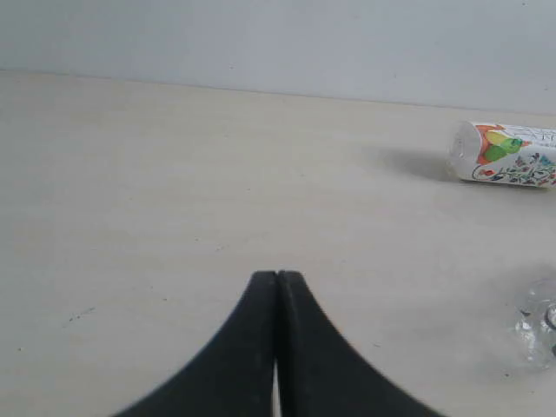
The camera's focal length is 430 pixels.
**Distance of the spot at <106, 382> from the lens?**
0.274 m

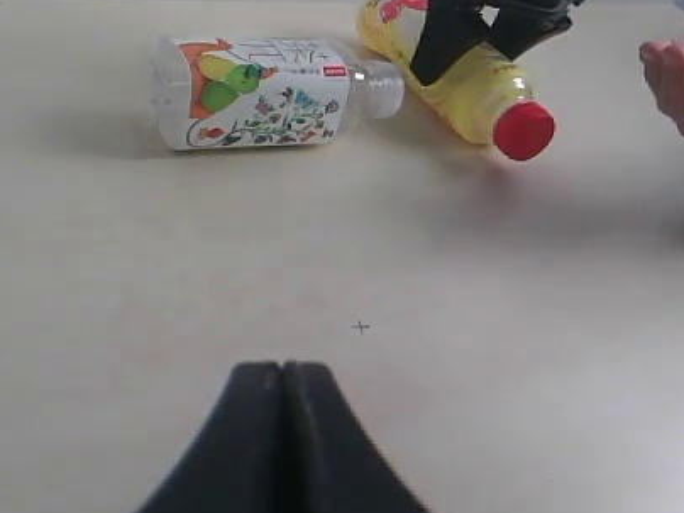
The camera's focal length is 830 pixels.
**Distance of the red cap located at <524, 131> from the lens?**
0.596 m

